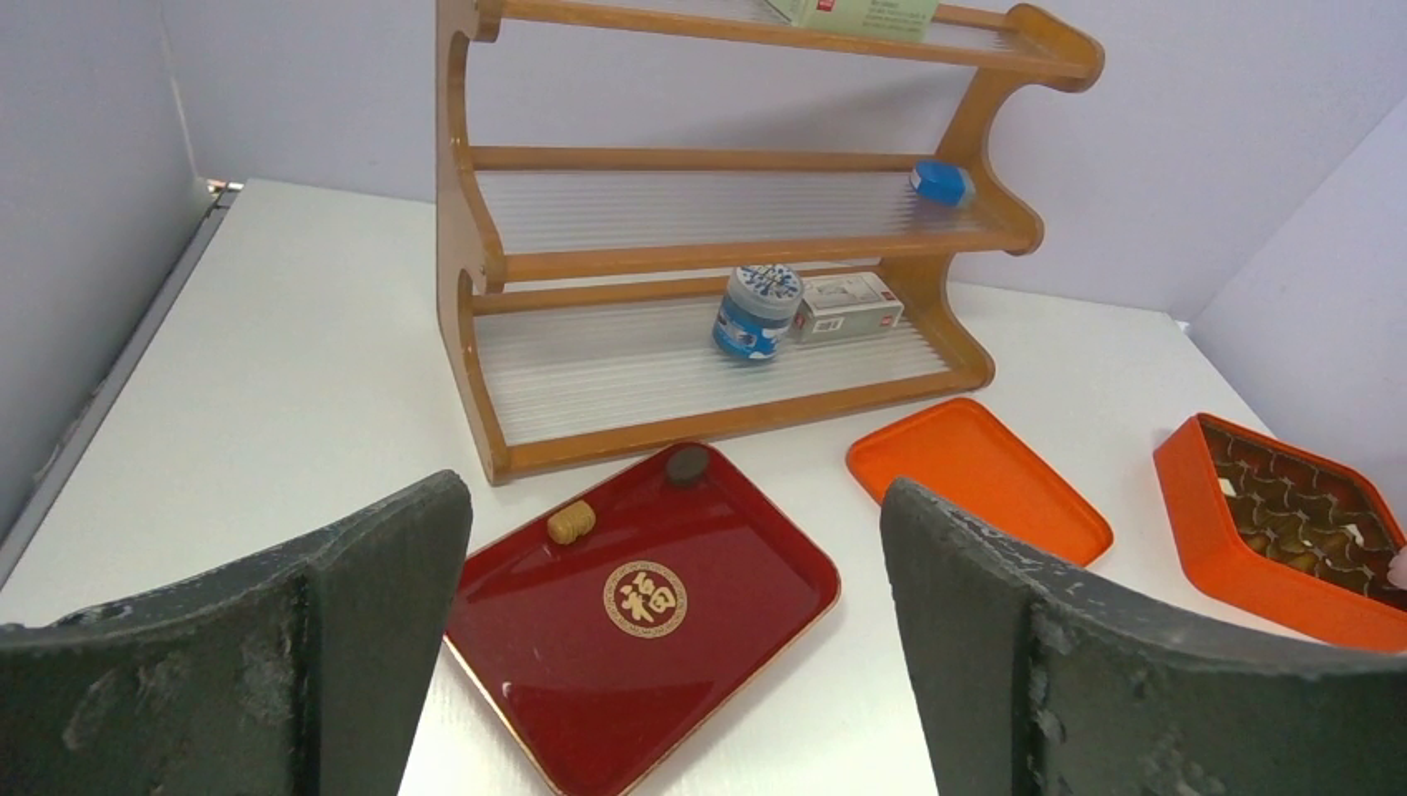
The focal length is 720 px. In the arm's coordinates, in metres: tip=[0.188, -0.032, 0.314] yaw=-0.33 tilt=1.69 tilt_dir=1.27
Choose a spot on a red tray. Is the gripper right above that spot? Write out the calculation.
Red tray: at (603, 679)
Where the gripper would land: below the picture
Gap right in the picture ~ 0.028 m
Gap up in the picture ~ 0.097 m
Picture right, in the arm's axes = (cos(yaw), sin(yaw)) = (cos(-0.33), sin(-0.33)) = (0.946, -0.324)
Picture up, in the arm's axes = (-sin(yaw), cos(yaw)) = (0.324, 0.946)
Move = gap right * picture right + gap up * picture up = 0.028 * (0.946, -0.324) + 0.097 * (0.324, 0.946) = (0.058, 0.083) m
Goal = tip + move = (0.188, -0.032) + (0.058, 0.083) = (0.246, 0.051) m
Length of the move = sqrt(0.058**2 + 0.083**2) = 0.101 m
Lined up (within 0.02 m)? 0.101 >= 0.02, so no
